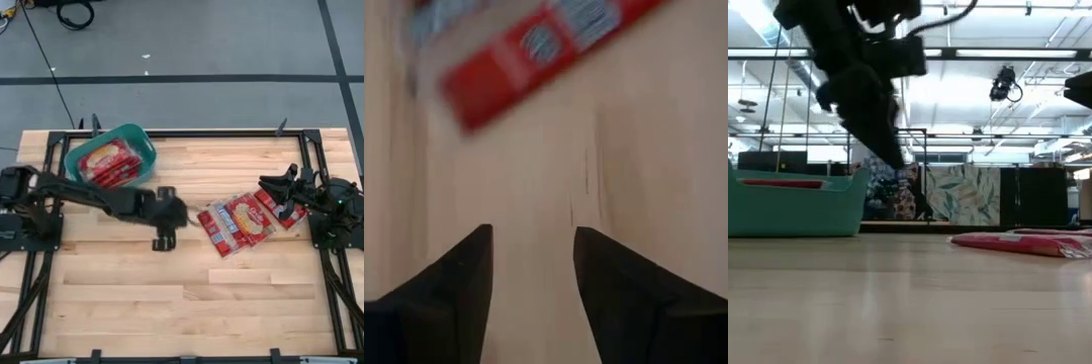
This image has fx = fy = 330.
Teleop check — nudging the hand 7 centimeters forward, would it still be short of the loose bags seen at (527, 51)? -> Yes.
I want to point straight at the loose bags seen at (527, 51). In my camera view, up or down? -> Up.
